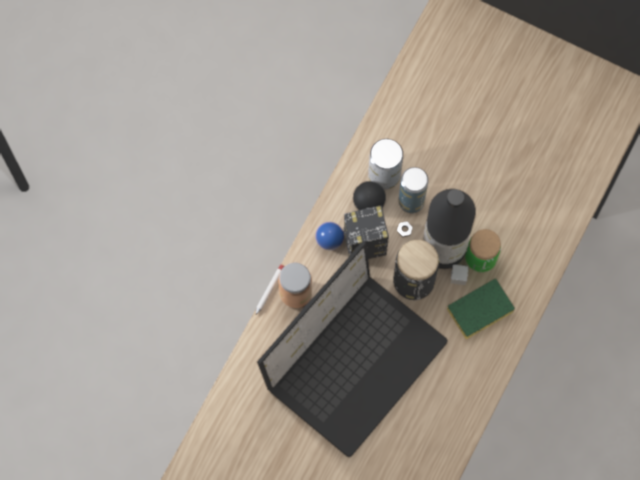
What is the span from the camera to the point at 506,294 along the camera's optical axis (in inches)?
126.37

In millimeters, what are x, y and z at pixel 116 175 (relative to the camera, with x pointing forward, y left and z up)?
(4231, 525, 166)

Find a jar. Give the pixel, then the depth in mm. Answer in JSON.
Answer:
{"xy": [483, 250], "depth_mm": 3162}

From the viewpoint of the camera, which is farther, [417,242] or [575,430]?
[575,430]

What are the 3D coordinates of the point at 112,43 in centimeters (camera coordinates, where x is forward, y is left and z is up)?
(434.3, 55.0, 52.1)

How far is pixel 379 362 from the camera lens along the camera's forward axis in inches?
125.27

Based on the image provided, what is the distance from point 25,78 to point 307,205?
0.82 m

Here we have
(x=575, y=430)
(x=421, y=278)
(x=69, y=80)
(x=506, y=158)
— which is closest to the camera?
(x=421, y=278)

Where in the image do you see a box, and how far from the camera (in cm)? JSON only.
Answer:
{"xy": [366, 231], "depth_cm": 314.4}

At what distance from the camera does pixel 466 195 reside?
119.47 inches

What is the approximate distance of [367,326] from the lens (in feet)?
10.51

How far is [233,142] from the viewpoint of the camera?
13.968 ft

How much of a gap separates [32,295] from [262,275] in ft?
1.91

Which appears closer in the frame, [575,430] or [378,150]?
[378,150]

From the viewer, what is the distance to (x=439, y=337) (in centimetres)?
319.7

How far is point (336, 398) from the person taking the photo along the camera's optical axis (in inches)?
124.39

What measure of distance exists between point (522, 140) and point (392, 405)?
61.4 cm

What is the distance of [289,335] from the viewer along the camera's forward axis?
303.1cm

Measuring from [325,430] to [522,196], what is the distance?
2.040ft
